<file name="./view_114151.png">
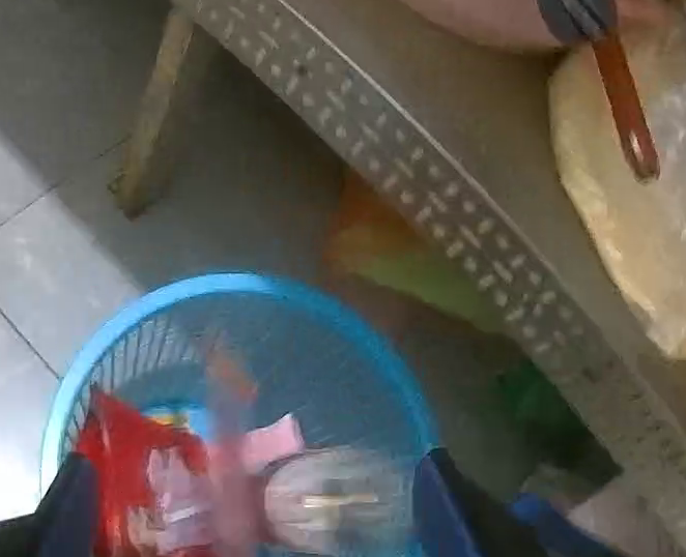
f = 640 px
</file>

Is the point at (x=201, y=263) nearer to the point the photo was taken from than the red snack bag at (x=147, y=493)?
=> No.
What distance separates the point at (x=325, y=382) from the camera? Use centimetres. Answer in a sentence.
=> The distance between the lens and the point at (x=325, y=382) is 45.9 cm.
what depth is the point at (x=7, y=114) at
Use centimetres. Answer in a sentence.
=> Looking through the camera, the point at (x=7, y=114) is about 59.2 cm away.
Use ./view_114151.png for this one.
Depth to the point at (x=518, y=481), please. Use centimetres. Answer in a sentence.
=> Measured from the camera, the point at (x=518, y=481) is 68.2 cm away.
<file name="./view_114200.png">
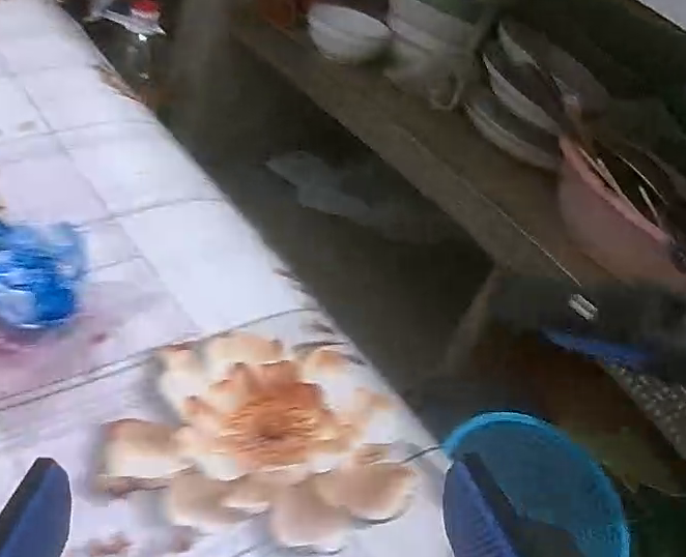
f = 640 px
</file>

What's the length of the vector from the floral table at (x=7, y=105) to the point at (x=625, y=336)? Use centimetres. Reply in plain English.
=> Straight-line distance, the floral table at (x=7, y=105) to the point at (x=625, y=336): 39.8 cm.
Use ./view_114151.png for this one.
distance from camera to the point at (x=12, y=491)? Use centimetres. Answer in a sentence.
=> Measured from the camera, the point at (x=12, y=491) is 46.2 cm away.
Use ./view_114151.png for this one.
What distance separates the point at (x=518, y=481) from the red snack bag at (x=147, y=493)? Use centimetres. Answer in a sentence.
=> The red snack bag at (x=147, y=493) lies at a distance from the point at (x=518, y=481) of about 44.7 cm.
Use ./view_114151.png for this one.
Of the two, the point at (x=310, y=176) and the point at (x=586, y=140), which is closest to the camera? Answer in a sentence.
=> In the comparison between the point at (x=310, y=176) and the point at (x=586, y=140), the closer to the camera is the point at (x=586, y=140).
